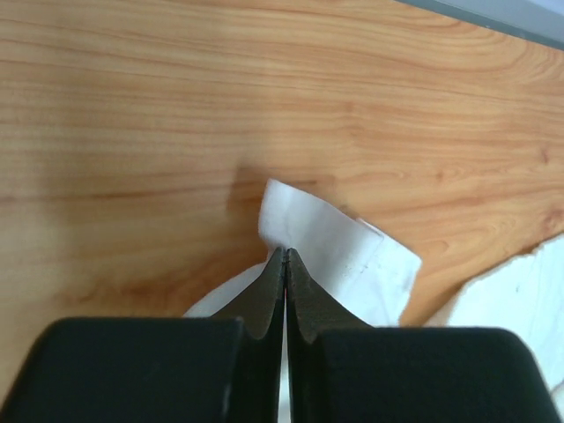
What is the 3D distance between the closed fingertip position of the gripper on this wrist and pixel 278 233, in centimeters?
1.9

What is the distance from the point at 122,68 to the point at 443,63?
18.5 centimetres

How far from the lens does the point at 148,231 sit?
13.7cm

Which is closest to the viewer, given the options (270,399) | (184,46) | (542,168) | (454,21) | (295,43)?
(270,399)

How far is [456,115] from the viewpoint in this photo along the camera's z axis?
22.7 cm

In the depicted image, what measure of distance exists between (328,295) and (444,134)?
174 millimetres

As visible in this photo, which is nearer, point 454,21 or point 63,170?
point 63,170

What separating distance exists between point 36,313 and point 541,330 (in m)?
0.436

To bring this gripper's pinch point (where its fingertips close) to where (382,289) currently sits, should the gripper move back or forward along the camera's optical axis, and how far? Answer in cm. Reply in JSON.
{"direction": "forward", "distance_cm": 5.4}

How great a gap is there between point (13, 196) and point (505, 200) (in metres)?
0.315

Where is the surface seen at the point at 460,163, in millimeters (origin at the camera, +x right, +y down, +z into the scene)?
(120, -35, 237)

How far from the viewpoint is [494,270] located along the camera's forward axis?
284mm

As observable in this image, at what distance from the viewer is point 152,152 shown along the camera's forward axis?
0.132 m

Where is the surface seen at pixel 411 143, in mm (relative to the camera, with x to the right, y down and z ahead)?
(75, -43, 208)

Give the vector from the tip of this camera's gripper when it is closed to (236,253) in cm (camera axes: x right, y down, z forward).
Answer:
(-2.3, -0.2, 1.0)

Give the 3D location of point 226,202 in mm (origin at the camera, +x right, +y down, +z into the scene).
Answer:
(-27, -5, 152)

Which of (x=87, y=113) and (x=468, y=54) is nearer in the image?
(x=87, y=113)

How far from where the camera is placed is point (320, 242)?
6.92 inches

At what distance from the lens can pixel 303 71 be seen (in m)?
0.162

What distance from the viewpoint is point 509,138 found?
265mm

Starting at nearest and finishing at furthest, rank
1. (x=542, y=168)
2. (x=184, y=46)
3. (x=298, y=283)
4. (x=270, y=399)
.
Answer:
(x=270, y=399)
(x=298, y=283)
(x=184, y=46)
(x=542, y=168)

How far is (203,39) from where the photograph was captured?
5.34 inches

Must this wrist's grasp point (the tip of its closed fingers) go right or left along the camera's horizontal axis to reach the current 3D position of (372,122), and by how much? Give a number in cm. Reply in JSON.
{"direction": "right", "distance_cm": 4.8}

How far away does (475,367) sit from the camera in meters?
0.031

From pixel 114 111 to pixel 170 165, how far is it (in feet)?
0.090

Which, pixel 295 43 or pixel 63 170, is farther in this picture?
pixel 295 43
